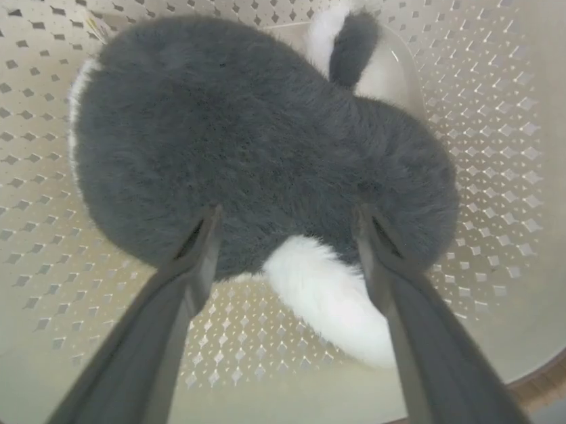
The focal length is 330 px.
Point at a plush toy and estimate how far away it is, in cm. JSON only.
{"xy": [244, 140], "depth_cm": 15.3}
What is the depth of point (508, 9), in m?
0.158
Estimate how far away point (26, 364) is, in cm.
15.4
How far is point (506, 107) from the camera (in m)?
0.178
